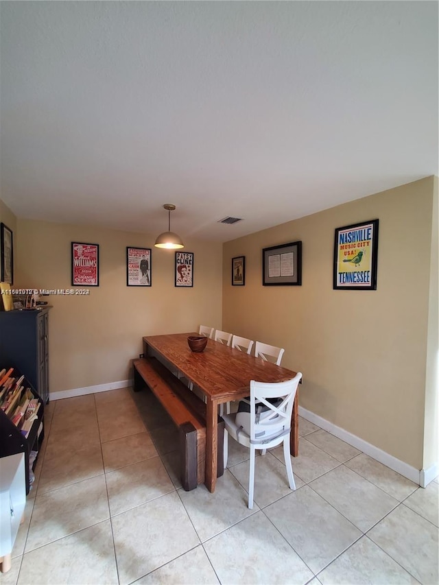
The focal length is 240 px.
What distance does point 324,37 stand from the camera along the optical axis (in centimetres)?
85

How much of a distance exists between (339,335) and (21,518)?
2.83 m

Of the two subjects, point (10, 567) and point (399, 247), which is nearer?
point (10, 567)

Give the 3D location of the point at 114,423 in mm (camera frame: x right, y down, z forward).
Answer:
(-1171, 1457, 2664)

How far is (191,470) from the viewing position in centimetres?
177

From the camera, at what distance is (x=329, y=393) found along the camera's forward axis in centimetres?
256

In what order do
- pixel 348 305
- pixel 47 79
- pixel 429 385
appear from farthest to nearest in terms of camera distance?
pixel 348 305
pixel 429 385
pixel 47 79

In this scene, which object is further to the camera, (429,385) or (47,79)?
(429,385)

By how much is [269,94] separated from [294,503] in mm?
2480

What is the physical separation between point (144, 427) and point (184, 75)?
292 centimetres

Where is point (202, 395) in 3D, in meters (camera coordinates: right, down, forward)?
(-0.24, 1.44, 3.35)

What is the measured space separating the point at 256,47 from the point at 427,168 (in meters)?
1.61

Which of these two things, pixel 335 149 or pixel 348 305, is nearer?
pixel 335 149

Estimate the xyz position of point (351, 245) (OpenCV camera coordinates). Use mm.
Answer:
(1300, -459, 2357)

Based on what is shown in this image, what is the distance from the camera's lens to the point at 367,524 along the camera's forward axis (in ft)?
5.07

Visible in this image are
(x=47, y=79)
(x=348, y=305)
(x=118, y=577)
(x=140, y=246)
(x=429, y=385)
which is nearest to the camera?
(x=47, y=79)

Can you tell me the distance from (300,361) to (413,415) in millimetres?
1129

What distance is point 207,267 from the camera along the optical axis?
4.39 metres

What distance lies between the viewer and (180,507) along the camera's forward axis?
5.38ft

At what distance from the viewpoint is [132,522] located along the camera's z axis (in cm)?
153

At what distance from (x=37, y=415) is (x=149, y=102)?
249cm

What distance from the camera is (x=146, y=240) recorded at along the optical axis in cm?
378

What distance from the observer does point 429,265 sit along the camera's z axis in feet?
6.01
